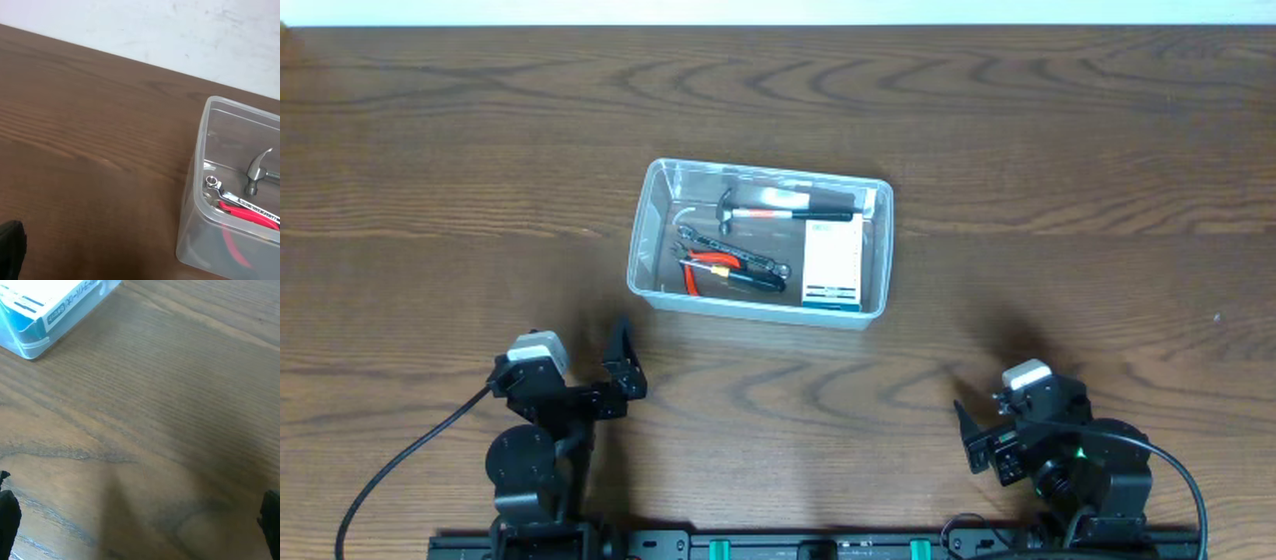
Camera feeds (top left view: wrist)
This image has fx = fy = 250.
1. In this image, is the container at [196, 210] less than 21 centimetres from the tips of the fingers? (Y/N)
Y
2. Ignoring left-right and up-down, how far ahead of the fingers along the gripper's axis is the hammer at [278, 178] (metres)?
For the fingertips to be even with the hammer at [278, 178], the arm must advance 0.219 metres.
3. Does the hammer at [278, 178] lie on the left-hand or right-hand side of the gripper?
With respect to the fingers, the hammer at [278, 178] is located on the right.
